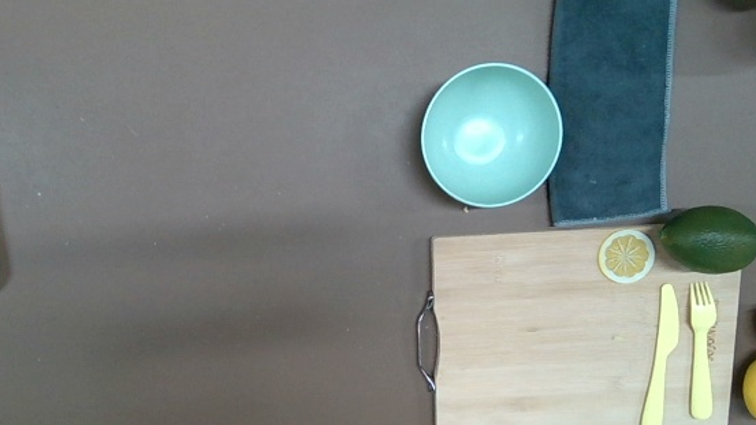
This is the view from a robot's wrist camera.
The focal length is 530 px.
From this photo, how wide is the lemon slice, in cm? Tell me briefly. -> The estimated width of the lemon slice is 5.8 cm.
